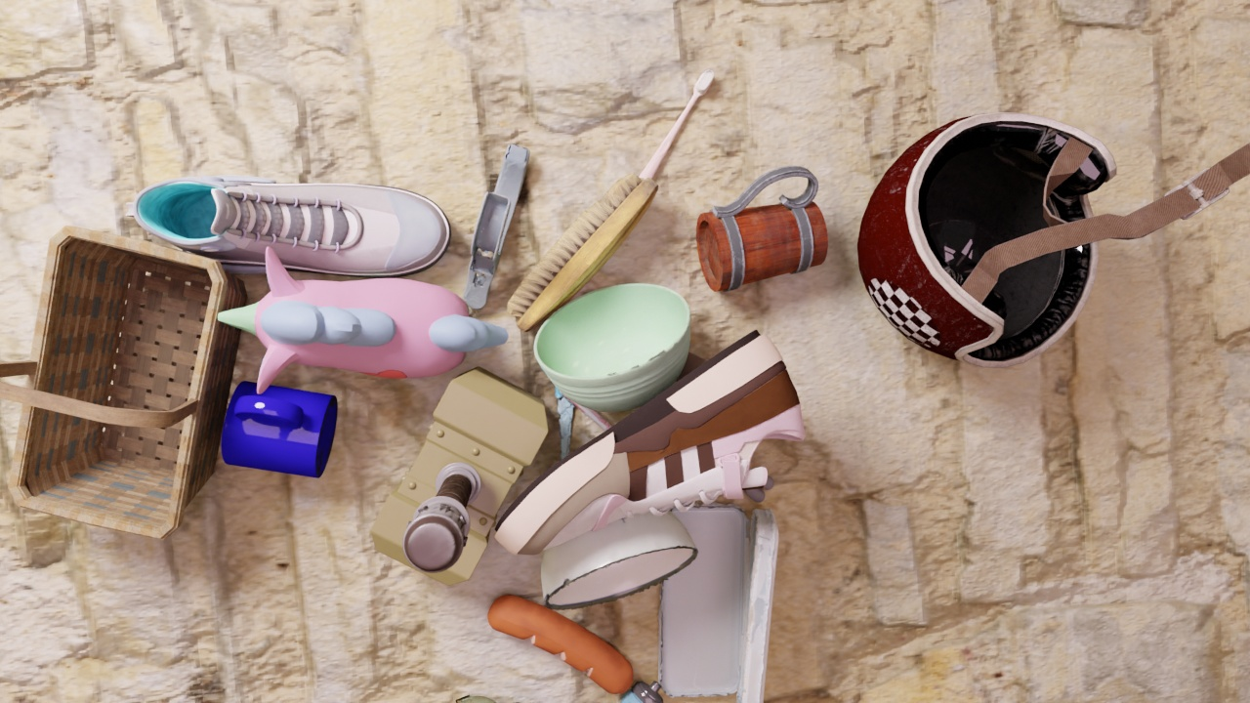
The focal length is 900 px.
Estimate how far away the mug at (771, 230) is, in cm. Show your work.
Opposite edges: (697, 250), (823, 217)
Physical span across the line of sight ≈ 12.8 cm
Apparent span = √((823 - 697)² + (250 - 217)²) = 130 px
Distance from the camera = focal length × physical span / apparent span = 900 × 12.8 / 130 = 88.6 cm
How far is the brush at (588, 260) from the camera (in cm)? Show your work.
Opposite edges: (650, 179), (518, 327)
Physical span across the line of sight ≈ 19.4 cm
Apparent span = √((650 - 518)² + (327 - 179)²) = 198 px
Distance from the camera = focal length × physical span / apparent span = 900 × 19.4 / 198 = 88.2 cm
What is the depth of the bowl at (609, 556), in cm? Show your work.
Opposite edges: (541, 590), (689, 534)
Physical span across the line of sight ≈ 15.2 cm
Apparent span = √((689 - 541)² + (590 - 534)²) = 158 px
Distance from the camera = focal length × physical span / apparent span = 900 × 15.2 / 158 = 86.6 cm
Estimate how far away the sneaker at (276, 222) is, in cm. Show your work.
Opposite edges: (128, 214), (450, 234)
Physical span across the line of sight ≈ 28.7 cm
Apparent span = √((450 - 128)² + (234 - 214)²) = 323 px
Distance from the camera = focal length × physical span / apparent span = 900 × 28.7 / 323 = 80.0 cm
